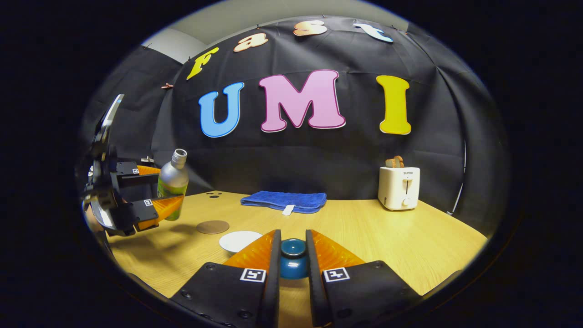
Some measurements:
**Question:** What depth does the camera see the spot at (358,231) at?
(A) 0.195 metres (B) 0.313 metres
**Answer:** B

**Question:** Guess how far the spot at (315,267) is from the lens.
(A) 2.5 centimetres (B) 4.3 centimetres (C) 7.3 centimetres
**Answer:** C

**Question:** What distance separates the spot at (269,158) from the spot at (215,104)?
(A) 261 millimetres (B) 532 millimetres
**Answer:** B

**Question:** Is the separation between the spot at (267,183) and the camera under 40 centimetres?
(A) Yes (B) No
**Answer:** B

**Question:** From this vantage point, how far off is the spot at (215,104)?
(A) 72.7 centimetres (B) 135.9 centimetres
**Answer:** A

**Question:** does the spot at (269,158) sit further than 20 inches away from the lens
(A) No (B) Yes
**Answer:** B

